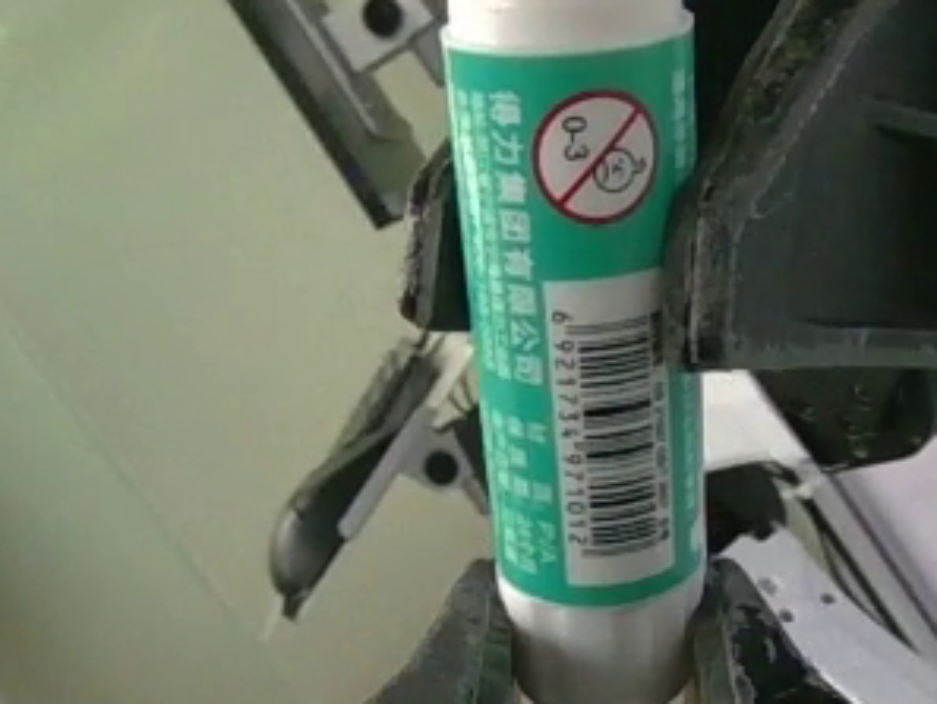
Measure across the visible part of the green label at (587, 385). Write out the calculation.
True size ≈ 4.7 cm
Endpoints: (569, 58), (599, 603)
Size in pixels = sqrt((599 - 569)^2 + (603 - 58)^2) = 546 px
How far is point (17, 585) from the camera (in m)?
1.740
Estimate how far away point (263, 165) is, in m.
1.146
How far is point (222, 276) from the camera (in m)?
1.244
